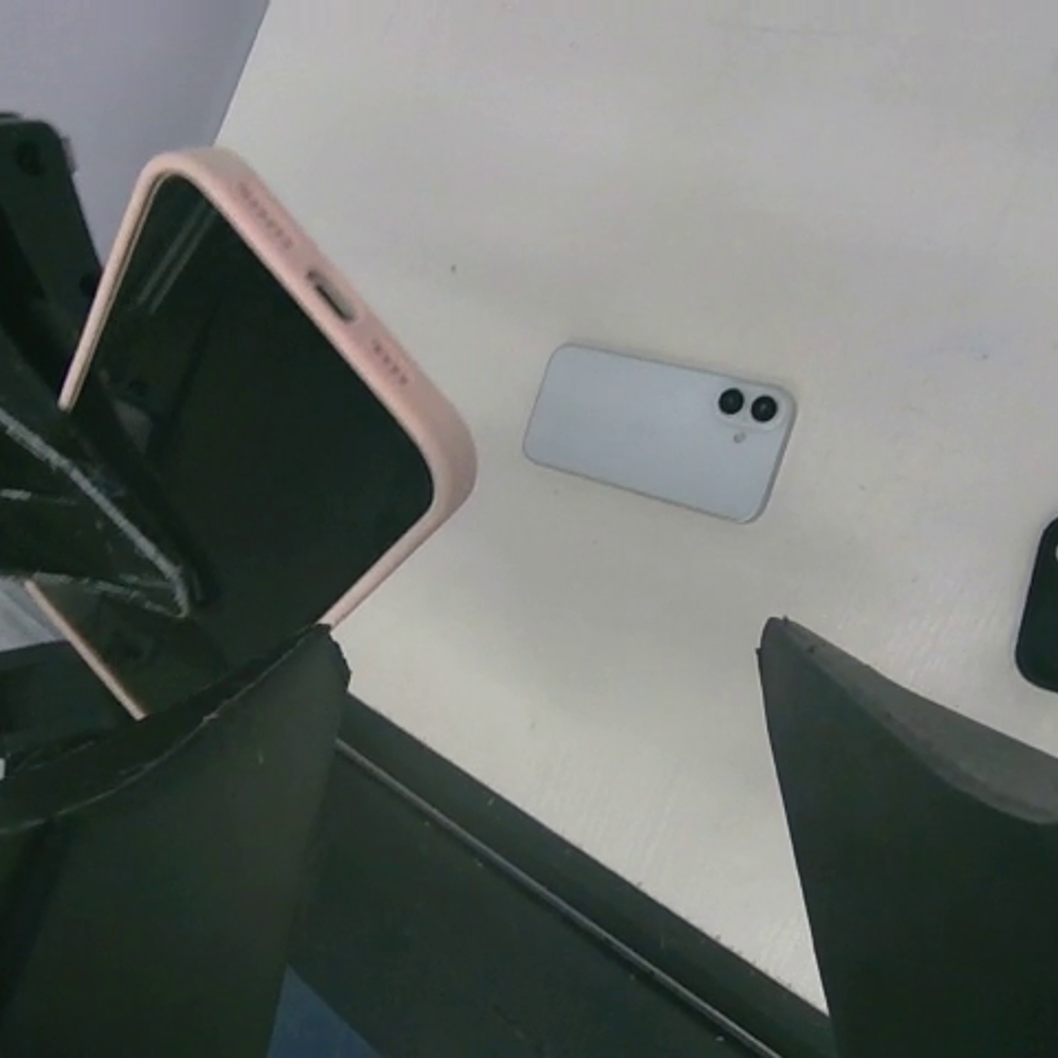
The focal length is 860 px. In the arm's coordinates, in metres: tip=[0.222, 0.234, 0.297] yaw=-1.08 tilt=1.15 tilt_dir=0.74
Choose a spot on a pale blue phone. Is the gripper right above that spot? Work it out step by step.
Pale blue phone: pixel (660, 430)
Going straight down, the gripper lands at: (854, 689)
Gap right in the picture ≈ -0.088 m
Gap up in the picture ≈ 0.137 m
Picture right, in the arm's axes = (cos(yaw), sin(yaw)) = (cos(-1.08), sin(-1.08)) = (0.471, -0.882)
Picture up, in the arm's axes = (-sin(yaw), cos(yaw)) = (0.882, 0.471)
Move = gap right × picture right + gap up × picture up = -0.088 × (0.471, -0.882) + 0.137 × (0.882, 0.471) = (0.079, 0.142) m
Target = tip + move = (0.222, 0.234) + (0.079, 0.142) = (0.301, 0.376) m
Distance to move = √(0.079² + 0.142²) = 0.162 m
Lined up (within 0.02 m)? 0.162 ≥ 0.02, so no
